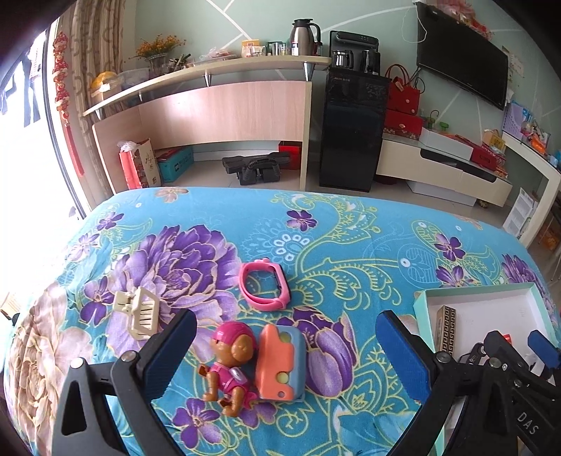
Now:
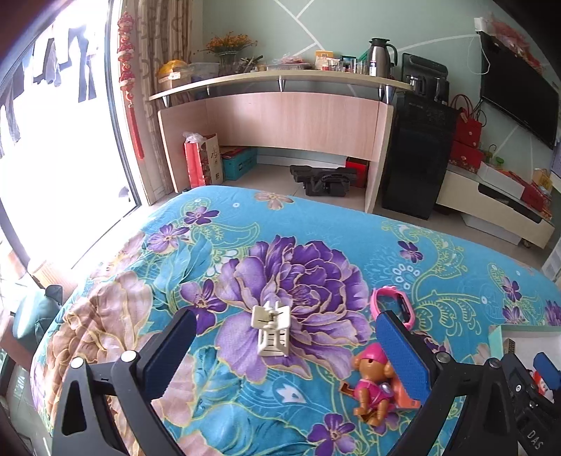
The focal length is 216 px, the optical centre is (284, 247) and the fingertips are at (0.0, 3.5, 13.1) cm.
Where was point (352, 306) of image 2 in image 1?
[222, 285]
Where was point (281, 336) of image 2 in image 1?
[145, 319]
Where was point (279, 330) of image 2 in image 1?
[136, 312]
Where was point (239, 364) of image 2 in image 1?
[120, 348]
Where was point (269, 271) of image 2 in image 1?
[151, 261]
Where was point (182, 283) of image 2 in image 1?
[86, 283]
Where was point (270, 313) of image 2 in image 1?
[128, 297]
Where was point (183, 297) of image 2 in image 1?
[86, 295]
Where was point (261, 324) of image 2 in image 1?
[121, 307]
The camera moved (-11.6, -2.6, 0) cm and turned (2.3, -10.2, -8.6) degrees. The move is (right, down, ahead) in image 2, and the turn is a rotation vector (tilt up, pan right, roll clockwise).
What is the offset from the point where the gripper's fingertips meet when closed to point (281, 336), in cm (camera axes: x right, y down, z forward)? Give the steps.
In image 1: (145, 319)
Lens distortion: too large to triangulate
Depth by eye ≈ 20.5 cm
Right of the camera ≈ -0.4 cm
Down from the camera ≈ 9.0 cm
From the fingertips = (right, down, depth) - fingertips = (-0.4, 9.0, 20.5) - (0.0, 3.5, 13.1) = (-0.4, 5.5, 7.4) cm
Would closing now pinch that exact spot? no
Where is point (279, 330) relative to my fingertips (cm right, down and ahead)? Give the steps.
In image 1: (136, 312)
Lens distortion: too large to triangulate
Depth by eye ≈ 18.2 cm
Right of the camera ≈ -0.5 cm
Down from the camera ≈ 7.4 cm
From the fingertips = (right, down, depth) - fingertips = (-0.5, 7.4, 18.2) - (0.0, 3.5, 13.1) = (-0.5, 3.9, 5.1) cm
Would closing now pinch that exact spot? no
